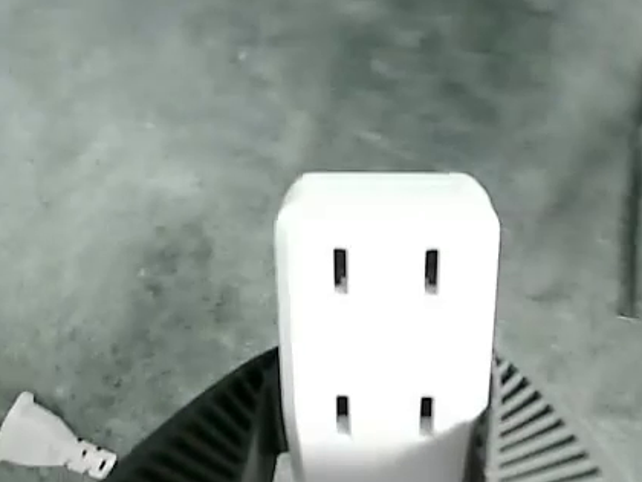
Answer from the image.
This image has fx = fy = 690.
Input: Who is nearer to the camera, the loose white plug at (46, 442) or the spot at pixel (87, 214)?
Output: The spot at pixel (87, 214) is nearer.
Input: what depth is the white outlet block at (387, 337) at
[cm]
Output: I'd estimate 10.2 centimetres.
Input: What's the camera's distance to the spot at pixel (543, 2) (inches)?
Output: The depth is 6.8 inches.
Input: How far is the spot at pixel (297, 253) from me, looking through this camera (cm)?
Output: 9.9 centimetres or so.
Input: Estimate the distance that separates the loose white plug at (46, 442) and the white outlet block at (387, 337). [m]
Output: The distance is about 0.187 metres.
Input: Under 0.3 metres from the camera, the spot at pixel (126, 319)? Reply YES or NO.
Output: YES
